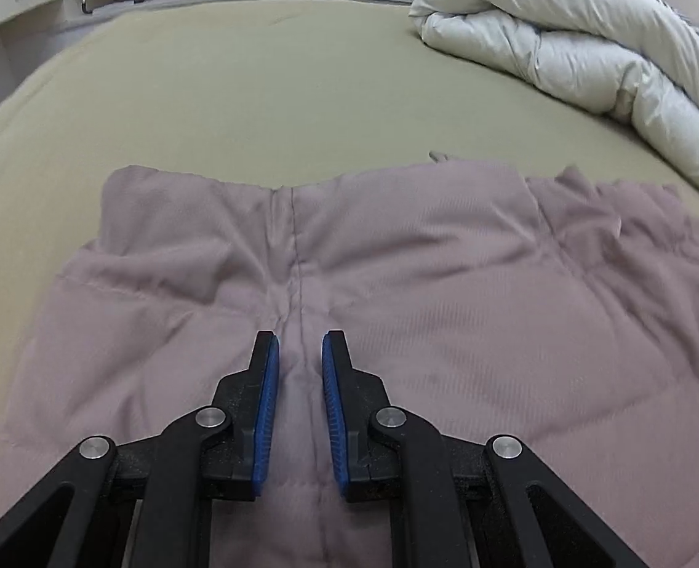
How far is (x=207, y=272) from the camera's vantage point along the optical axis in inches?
5.74

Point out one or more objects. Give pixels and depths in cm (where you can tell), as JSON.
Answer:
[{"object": "olive-green bed", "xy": [250, 99]}, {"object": "rolled white duvet", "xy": [588, 56], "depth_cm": 50.2}, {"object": "mauve puffer jacket", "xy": [465, 345]}]

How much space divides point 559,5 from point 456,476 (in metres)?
0.81

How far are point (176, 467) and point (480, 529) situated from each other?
63 mm

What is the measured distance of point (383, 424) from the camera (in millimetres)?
80

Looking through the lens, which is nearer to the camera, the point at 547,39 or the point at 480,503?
the point at 480,503

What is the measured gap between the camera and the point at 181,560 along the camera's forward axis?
41mm

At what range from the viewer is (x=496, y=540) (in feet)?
0.18

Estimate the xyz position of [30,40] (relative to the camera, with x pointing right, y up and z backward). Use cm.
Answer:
(-165.8, 126.9, -112.8)

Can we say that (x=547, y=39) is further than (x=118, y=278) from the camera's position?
Yes

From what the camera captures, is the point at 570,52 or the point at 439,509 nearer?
the point at 439,509

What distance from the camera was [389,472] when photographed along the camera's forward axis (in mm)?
70

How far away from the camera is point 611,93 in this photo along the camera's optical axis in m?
0.51

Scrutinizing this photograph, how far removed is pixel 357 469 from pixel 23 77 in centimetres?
229.9

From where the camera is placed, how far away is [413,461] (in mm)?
69

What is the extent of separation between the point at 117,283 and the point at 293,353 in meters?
0.08

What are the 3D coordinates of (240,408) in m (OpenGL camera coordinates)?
(-0.025, -0.030, -0.084)

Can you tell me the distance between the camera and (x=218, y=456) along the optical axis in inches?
2.75
